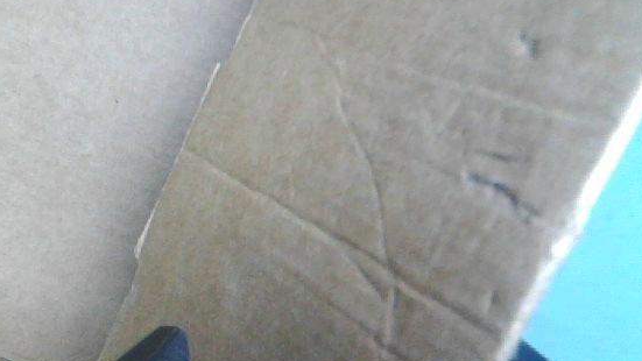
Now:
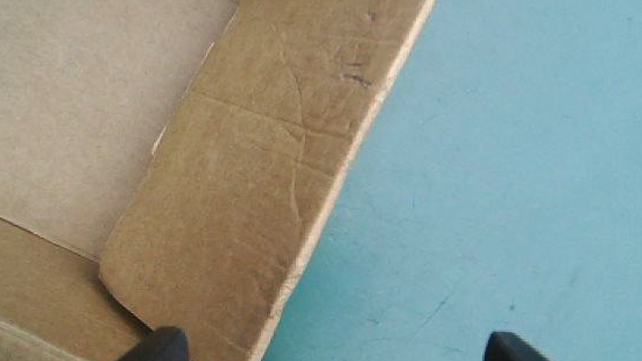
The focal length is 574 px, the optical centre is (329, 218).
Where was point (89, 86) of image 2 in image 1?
[31, 128]
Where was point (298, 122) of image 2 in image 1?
[379, 257]
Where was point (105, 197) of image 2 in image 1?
[78, 293]
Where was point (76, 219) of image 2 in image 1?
[40, 327]
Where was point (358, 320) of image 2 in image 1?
out of view
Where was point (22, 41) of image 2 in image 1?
out of view
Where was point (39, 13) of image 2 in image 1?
out of view
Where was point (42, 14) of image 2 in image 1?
out of view
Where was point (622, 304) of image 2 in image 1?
out of view
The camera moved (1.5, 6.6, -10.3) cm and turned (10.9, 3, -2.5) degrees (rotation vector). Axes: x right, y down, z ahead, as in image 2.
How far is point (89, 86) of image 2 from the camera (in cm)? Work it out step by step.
Same point in image 1: (31, 128)
Lens distortion: small
With the camera's turn undone = (31, 128) rotated by (-10.9, -3, 2.5) degrees = (-2, 223)
Disparity in y = 223 - 86 = 137 px
Pixels from centre = 223 - 218 = 5 px
Depth = (focal length * move down - pixels from centre * move ahead) / disparity = (574 * 6.6 - 5 * (-10.3)) / 137 = (3788.4 - (-51.5)) / 137 = 3839.9 / 137 = 28.0 cm
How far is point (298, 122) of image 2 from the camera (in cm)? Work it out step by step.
Same point in image 1: (379, 257)
Lens distortion: small
With the camera's turn undone = (379, 257) rotated by (-10.9, -3, 2.5) degrees = (346, 371)
Disparity in y = 371 - 122 = 249 px
Pixels from centre = 371 - 218 = 153 px
Depth = (focal length * move down - pixels from centre * move ahead) / disparity = (574 * 6.6 - 153 * (-10.3)) / 249 = (3788.4 - (-1575.9)) / 249 = 5364.3 / 249 = 21.5 cm
